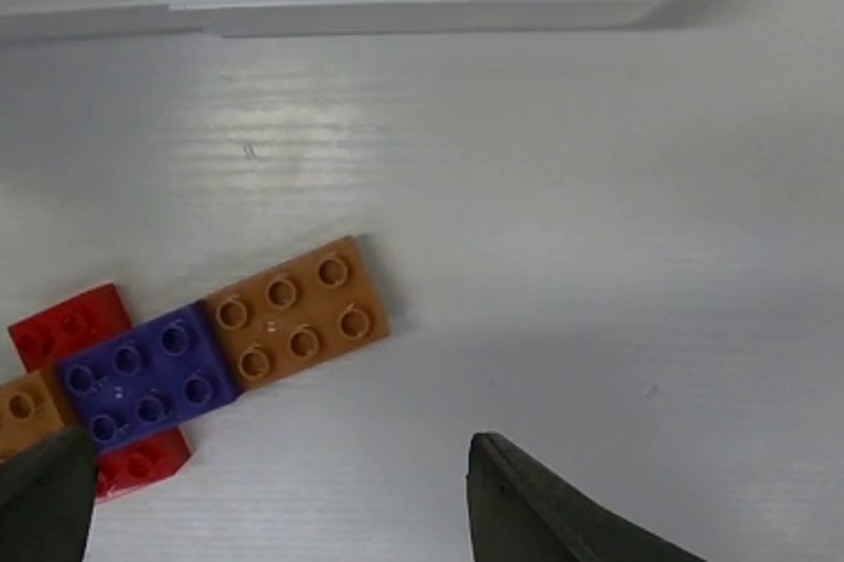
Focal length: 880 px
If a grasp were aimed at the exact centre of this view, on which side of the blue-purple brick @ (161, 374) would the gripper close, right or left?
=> right
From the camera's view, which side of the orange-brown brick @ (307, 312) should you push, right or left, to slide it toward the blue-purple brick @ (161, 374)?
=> right
